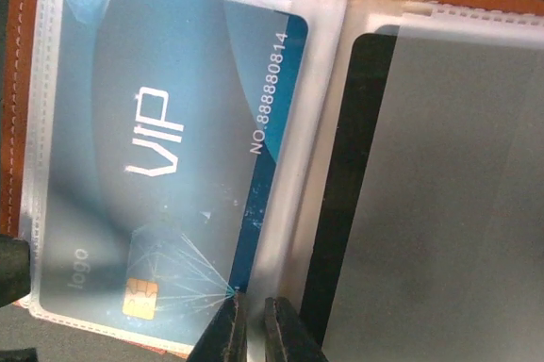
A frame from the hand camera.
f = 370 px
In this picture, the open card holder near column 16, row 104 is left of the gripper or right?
left
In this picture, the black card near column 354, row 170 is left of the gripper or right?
right
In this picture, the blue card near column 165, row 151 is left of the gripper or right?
left
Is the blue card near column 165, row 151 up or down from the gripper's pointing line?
up
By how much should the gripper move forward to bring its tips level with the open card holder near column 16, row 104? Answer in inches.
1.0
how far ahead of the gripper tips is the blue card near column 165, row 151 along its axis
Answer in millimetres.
9
